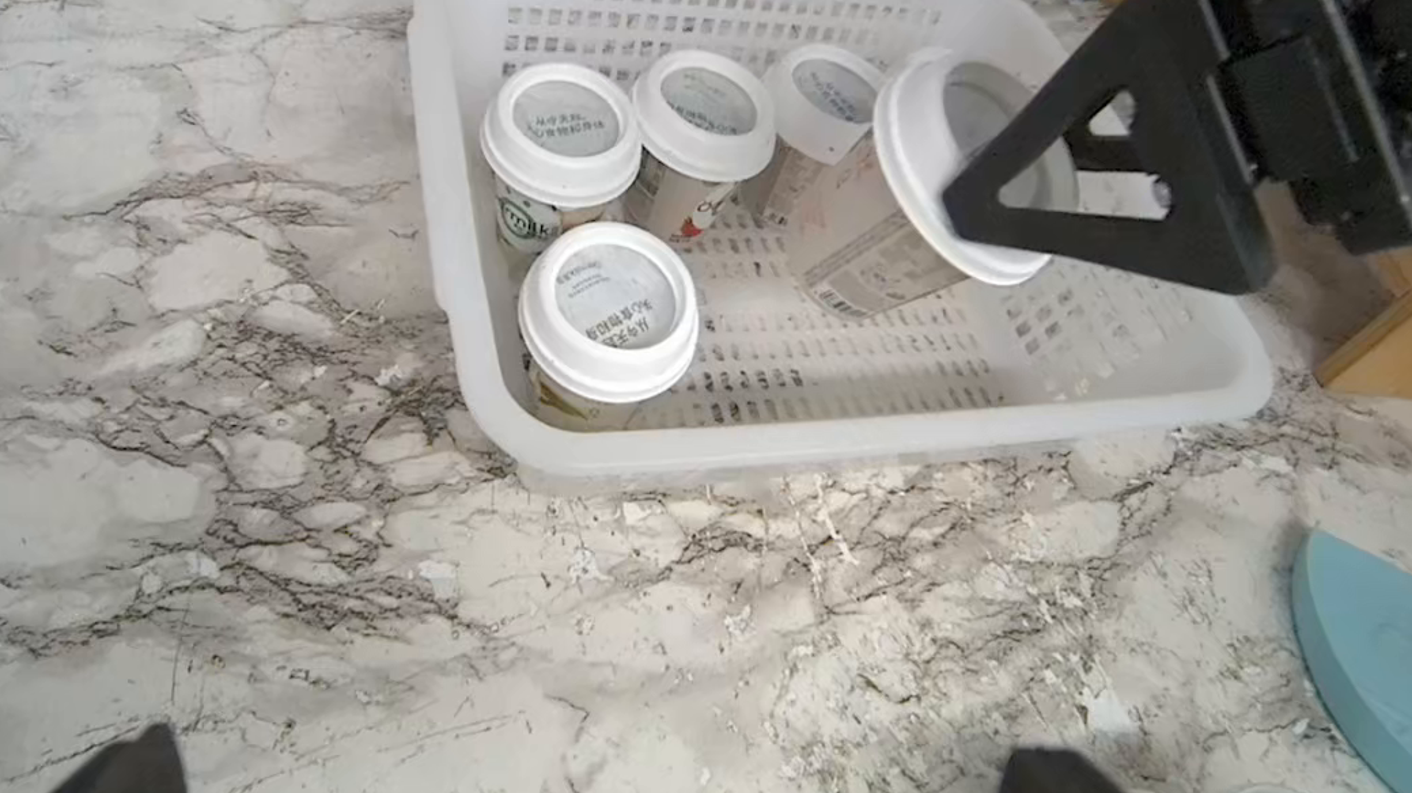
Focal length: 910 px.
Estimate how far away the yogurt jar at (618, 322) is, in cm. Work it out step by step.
Physical span ≈ 6.6 cm
Opposite edges: (522, 340), (697, 309)
Span in the image = sqrt((697 - 522)^2 + (340 - 309)^2) = 178 px
Depth = focal length * physical span / span in the image = 910 * 6.6 / 178 = 33.7 cm
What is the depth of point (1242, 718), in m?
0.403
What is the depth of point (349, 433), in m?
0.385
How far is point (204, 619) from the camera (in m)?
0.332
